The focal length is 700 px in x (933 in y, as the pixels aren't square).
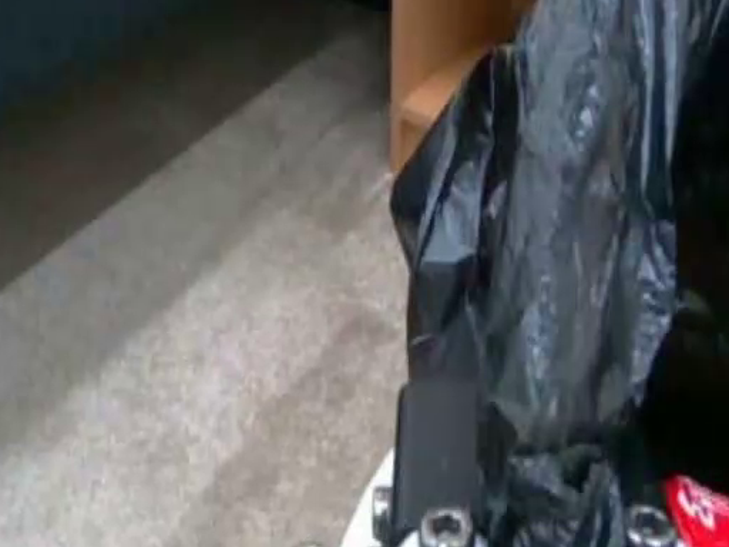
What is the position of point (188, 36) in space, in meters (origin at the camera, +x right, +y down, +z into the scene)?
(-0.256, -0.260, 1.090)

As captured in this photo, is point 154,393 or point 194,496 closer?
point 194,496

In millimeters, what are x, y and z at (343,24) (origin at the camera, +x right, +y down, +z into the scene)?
(-28, -284, 1112)

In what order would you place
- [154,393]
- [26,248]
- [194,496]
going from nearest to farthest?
[194,496], [154,393], [26,248]

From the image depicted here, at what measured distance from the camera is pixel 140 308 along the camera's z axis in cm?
69.9

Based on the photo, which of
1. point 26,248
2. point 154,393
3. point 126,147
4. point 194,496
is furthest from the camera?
point 126,147

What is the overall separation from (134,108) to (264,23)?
0.256 m

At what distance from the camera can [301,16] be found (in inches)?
44.64

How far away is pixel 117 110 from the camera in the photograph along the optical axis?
94.2cm

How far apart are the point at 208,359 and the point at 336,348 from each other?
0.116 metres

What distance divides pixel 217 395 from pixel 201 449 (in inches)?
1.88

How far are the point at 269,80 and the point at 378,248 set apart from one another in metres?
0.333

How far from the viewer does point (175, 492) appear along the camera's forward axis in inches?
21.93

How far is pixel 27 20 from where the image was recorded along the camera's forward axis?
54.5cm

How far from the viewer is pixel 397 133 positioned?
822 mm

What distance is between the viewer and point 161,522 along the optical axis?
539 mm

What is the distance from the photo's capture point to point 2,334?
678 mm

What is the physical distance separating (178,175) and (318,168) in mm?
161

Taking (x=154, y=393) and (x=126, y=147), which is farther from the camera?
(x=126, y=147)

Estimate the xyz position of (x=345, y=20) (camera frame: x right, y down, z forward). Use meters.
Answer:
(-0.026, -0.291, 1.120)

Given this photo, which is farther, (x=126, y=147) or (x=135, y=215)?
(x=126, y=147)

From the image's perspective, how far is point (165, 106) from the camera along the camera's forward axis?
953 mm

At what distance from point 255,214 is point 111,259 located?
15.2 centimetres
